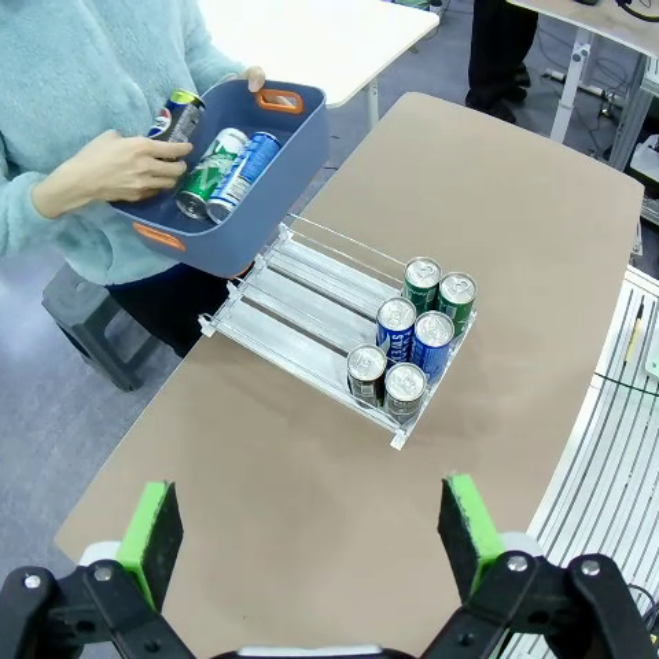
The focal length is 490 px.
### If the image is read out row by row starting from the top, is the blue can located at (435, 328) reached before the dark can located at (179, 117)? Return JSON.
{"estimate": "no"}

### After img = np.fliplr(img), which side of the dark can located at (179, 117) is the green can located at (423, 273) on, right or left? Return JSON.
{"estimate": "left"}

### Treating the picture as a map oriented with south at the top, which is further south: the blue can located at (435, 328) or the dark can located at (179, 117)? Return JSON.
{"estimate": "the dark can"}

### If a tool sweeps the grey stool located at (81, 305) rightward in the camera image, does the grey stool located at (81, 305) get closer to the green can located at (423, 273)? Return JSON.
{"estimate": "yes"}

### Moving straight from the camera at a steady speed, which of the blue can located at (435, 328) or the grey stool located at (81, 305) would be reached later? Return JSON.
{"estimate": "the grey stool"}

### Which edge of the photo, right or left, is the blue can located at (435, 328) farther from? Return JSON.
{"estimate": "left"}

